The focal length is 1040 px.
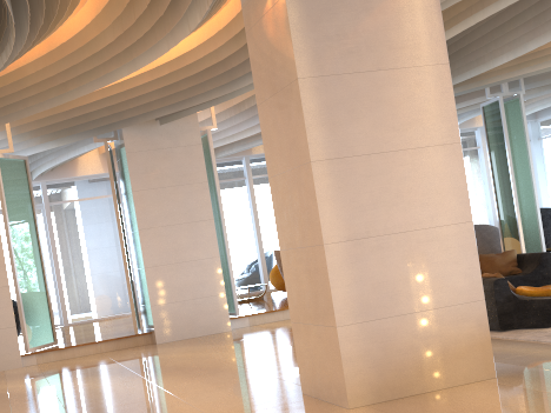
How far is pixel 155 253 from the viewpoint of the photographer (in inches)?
673

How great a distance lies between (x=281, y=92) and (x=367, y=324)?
76.5 inches

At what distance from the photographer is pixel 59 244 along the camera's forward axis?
79.6ft

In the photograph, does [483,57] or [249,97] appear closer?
[483,57]

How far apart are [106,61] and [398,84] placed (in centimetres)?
535

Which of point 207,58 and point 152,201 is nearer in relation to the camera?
point 207,58

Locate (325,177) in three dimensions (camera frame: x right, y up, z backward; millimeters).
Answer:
(377, 218, -7828)

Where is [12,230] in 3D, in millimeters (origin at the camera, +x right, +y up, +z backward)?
(-4168, -388, -16992)

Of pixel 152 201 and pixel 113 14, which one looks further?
pixel 152 201

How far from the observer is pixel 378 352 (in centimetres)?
783

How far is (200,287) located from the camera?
17233mm

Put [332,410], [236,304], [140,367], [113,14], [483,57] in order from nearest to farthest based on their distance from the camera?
[332,410]
[113,14]
[140,367]
[483,57]
[236,304]

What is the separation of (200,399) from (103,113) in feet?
25.7

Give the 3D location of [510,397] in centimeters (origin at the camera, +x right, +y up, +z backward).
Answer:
(164, -133, -714)

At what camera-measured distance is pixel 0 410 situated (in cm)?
1137

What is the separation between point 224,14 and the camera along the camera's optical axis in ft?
40.5

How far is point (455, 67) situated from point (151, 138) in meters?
5.05

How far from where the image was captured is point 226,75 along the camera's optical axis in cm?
1441

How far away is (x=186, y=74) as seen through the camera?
571 inches

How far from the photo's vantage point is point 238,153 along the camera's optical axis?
25.0 metres

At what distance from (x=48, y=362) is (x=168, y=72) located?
5313 millimetres

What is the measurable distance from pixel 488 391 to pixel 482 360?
21.5 inches

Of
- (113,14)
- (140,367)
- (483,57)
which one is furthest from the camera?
(483,57)
